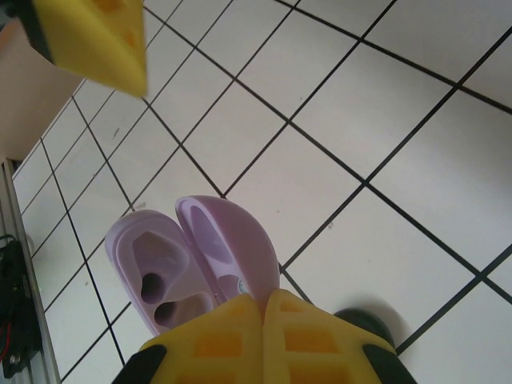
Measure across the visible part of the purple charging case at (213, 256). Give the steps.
Actual size: about 4.2 cm
Edges: (119, 276), (271, 245)
Size in the image = sqrt((271 - 119)^2 + (276 - 245)^2) = 155 px
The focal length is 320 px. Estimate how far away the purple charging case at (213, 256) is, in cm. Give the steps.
Distance = focal length * actual size / size in the image = 320 * 4.2 / 155 = 8.7 cm
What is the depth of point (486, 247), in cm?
20.4
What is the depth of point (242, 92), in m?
0.352
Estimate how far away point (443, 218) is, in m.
0.221
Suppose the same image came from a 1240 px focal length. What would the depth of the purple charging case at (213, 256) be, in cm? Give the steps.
Distance = focal length * actual size / size in the image = 1240 * 4.2 / 155 = 33.6 cm
